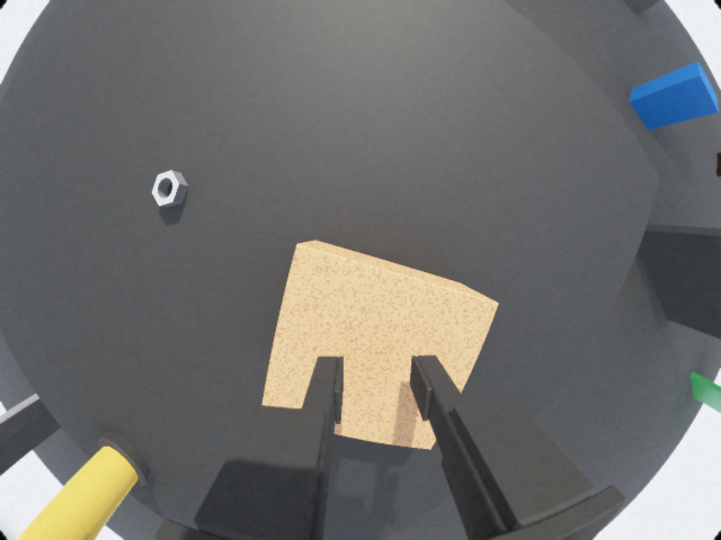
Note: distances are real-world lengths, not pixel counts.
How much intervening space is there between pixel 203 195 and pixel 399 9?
0.764 feet

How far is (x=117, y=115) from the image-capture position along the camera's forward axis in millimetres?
170

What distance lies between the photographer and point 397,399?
0.464ft

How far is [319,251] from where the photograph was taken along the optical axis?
0.130m

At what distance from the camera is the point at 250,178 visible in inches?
7.28

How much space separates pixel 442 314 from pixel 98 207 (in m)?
0.319

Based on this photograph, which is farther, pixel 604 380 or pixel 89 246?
pixel 604 380

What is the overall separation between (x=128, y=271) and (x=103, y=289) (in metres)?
0.052

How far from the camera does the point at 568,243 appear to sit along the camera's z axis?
0.195 metres

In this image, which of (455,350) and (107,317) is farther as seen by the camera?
(107,317)

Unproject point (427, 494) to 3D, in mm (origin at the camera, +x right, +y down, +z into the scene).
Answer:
(75, 251, 231)

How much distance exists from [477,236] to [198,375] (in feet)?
0.857

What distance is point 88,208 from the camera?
18.2 cm

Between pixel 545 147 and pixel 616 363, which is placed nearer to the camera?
pixel 545 147

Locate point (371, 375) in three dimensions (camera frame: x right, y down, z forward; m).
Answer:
(0.006, 0.056, 0.139)

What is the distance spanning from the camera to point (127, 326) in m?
0.200

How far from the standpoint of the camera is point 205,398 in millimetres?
210

